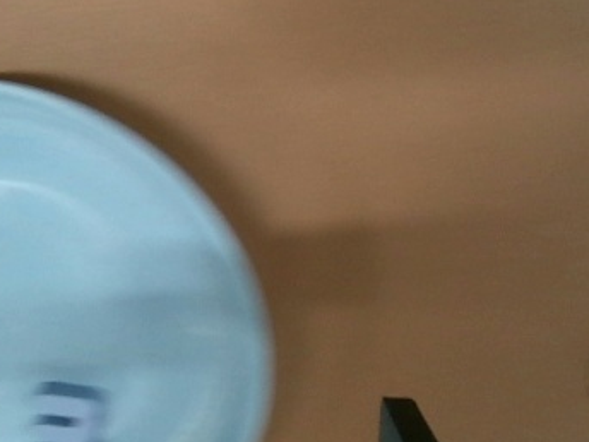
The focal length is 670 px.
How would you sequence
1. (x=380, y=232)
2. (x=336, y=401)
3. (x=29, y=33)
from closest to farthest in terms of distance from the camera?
(x=29, y=33) → (x=380, y=232) → (x=336, y=401)

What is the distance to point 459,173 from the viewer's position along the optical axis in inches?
9.28

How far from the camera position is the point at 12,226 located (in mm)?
234

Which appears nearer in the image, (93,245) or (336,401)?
(93,245)

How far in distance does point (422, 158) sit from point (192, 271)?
89 mm

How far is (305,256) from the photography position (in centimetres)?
24.4

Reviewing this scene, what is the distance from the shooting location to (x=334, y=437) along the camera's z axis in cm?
26.9

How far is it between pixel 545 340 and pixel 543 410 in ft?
0.098

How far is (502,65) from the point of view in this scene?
0.225 m

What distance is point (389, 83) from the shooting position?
0.225 metres

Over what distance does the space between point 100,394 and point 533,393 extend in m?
0.165

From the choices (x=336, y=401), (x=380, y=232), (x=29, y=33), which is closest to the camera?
(x=29, y=33)

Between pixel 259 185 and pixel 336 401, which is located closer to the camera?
pixel 259 185

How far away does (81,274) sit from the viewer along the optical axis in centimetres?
24.1

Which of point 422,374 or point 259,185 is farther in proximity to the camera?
point 422,374

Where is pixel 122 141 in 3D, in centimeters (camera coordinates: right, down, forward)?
(-5.4, -2.5, 20.3)

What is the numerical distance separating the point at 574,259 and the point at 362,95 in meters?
0.097

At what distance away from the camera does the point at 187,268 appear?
237mm

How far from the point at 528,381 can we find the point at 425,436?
0.465 feet

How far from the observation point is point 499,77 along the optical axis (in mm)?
226

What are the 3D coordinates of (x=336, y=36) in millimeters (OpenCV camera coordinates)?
(14, -61, 220)

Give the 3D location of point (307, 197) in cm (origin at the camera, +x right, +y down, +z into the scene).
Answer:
(0.4, -0.8, 23.7)

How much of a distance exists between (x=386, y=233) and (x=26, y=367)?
0.146m
